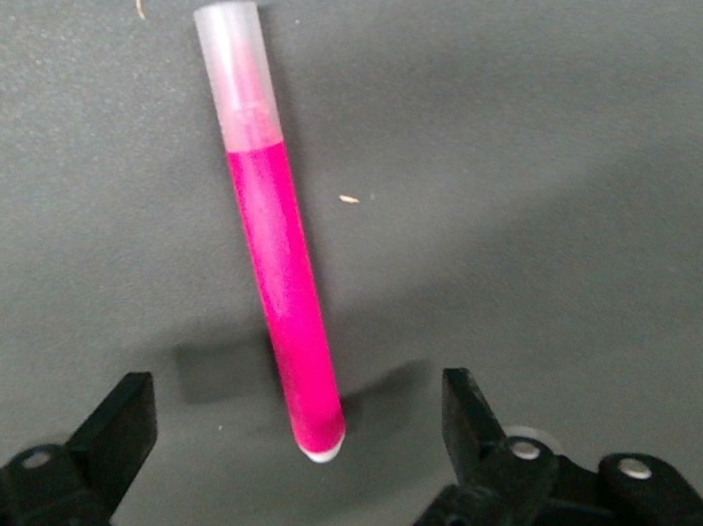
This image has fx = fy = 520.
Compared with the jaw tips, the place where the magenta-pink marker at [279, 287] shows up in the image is higher.
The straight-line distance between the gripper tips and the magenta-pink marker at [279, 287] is 4.5 cm.
